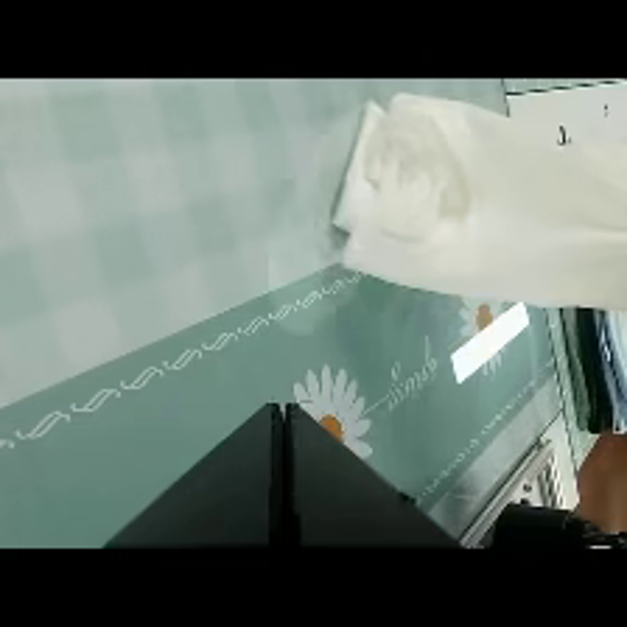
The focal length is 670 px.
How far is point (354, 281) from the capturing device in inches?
23.11

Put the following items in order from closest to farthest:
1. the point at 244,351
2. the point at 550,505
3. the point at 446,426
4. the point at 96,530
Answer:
the point at 96,530 → the point at 244,351 → the point at 446,426 → the point at 550,505

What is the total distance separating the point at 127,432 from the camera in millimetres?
404

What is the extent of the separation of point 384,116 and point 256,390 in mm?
305

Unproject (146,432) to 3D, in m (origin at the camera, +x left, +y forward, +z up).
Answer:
(0.090, 0.415, -0.067)

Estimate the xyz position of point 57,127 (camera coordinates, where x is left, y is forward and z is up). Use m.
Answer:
(0.134, 0.383, 0.113)

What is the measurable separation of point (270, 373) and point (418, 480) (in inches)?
8.83

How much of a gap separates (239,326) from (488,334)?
15.54 inches

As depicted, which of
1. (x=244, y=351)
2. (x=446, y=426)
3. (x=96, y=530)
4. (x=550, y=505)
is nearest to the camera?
(x=96, y=530)

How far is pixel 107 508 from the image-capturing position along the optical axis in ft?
1.282

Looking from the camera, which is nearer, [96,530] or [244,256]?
[96,530]

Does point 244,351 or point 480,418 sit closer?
point 244,351

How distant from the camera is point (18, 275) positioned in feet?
1.181

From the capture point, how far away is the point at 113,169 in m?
0.409

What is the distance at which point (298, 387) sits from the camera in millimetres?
523

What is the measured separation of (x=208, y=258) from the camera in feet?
1.515

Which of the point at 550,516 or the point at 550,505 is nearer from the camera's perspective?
the point at 550,516

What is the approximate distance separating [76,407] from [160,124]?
191mm

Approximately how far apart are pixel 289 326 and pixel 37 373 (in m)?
0.208

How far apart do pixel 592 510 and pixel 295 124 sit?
0.731m

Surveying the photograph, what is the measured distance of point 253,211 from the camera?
1.636 feet

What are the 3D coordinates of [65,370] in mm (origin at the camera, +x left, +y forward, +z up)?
(127, 377, -26)

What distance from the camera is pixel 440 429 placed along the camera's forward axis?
677 mm
